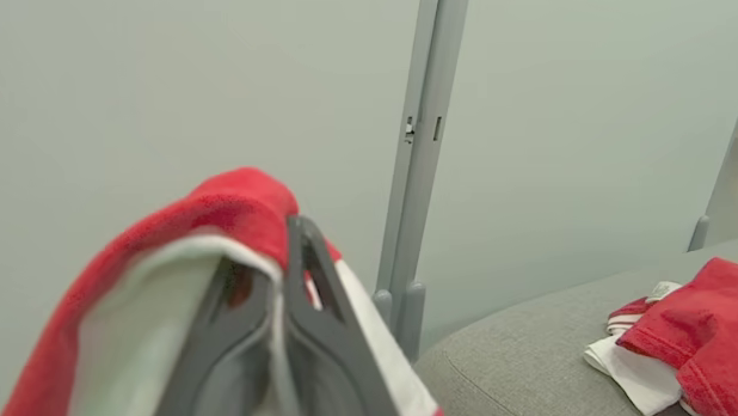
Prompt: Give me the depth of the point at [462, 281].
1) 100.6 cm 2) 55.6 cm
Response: 1

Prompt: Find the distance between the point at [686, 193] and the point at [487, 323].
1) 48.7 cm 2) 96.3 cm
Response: 2

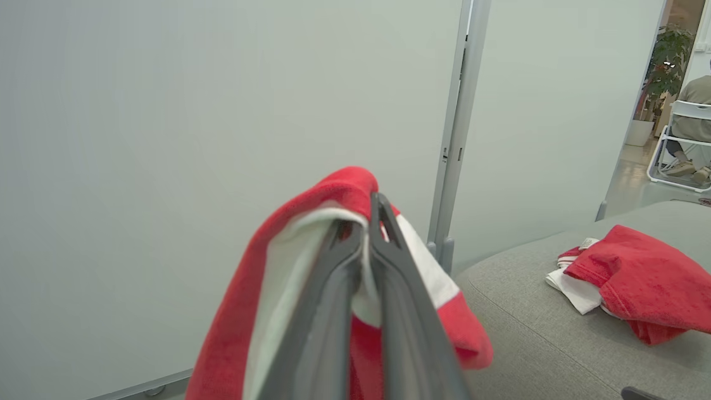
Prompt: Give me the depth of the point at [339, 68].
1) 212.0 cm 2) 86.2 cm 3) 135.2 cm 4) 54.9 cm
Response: 4

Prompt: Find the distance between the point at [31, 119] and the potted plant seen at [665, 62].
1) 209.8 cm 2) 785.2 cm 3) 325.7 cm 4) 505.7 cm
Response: 4

